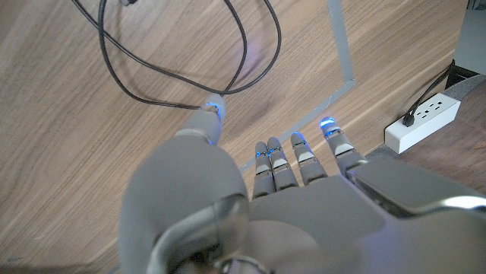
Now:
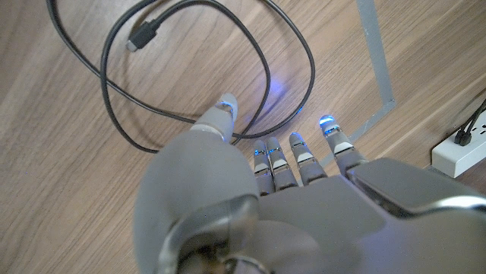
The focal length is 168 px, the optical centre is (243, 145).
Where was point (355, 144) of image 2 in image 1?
[320, 116]
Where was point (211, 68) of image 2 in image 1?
[195, 30]
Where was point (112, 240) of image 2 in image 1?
[103, 181]
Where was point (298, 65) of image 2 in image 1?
[271, 36]
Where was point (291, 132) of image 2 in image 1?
[264, 98]
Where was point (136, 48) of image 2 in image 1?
[128, 2]
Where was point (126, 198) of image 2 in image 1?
[117, 143]
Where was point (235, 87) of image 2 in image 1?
[215, 50]
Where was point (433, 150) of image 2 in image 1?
[386, 129]
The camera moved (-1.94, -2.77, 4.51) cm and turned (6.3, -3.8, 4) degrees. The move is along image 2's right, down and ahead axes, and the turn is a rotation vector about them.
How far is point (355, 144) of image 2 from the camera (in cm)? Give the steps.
Match in image 1: (320, 116)
Lens distortion: small
With the camera's turn undone = (320, 116) rotated by (-6.3, 3.8, -4) degrees = (331, 128)
Disparity in x = 331 − 355 = -24 px
Pixels from centre = 331 − 243 = 88 px
Depth = (focal length × move right − pixels from centre × move ahead) / disparity = (168 × (-1.94) − 88 × 4.51) / (-24) = (-325.92 − 396.88) / (-24) = -722.8 / (-24) = 30.1 cm
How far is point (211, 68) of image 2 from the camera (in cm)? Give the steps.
Match in image 1: (195, 30)
Lens distortion: small, but non-square pixels can throw off triangulation
Depth ≈ 18.2 cm
